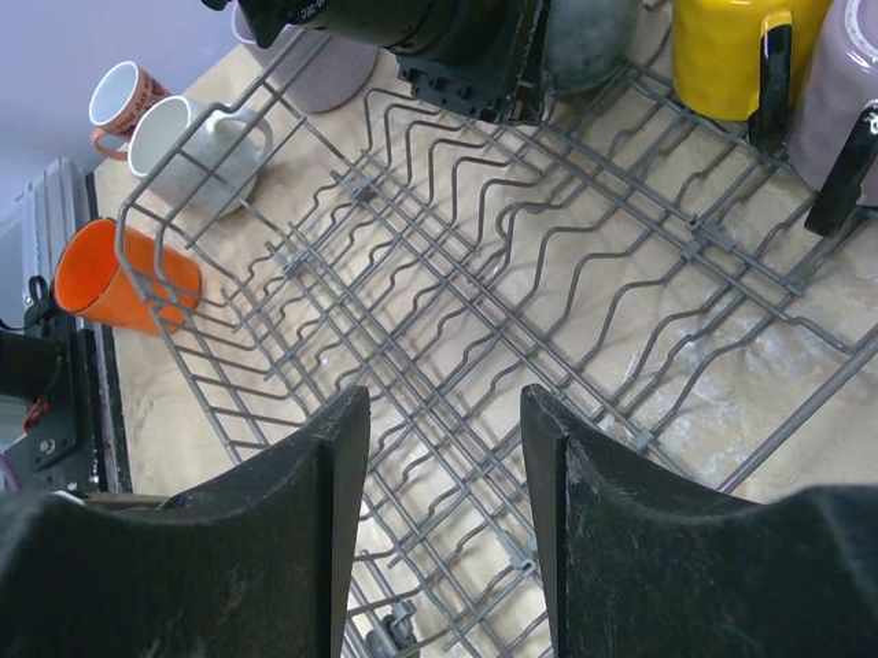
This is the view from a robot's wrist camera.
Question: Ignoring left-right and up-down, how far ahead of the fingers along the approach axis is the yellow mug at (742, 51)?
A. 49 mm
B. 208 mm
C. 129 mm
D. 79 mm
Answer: B

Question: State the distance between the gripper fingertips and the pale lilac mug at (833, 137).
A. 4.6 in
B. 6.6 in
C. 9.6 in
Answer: C

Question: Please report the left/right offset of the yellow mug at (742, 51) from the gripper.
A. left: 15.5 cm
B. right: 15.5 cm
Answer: B

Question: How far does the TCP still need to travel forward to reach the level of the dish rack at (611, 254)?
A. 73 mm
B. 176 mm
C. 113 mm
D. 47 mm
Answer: B

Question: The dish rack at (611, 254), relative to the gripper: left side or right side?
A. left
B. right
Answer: B

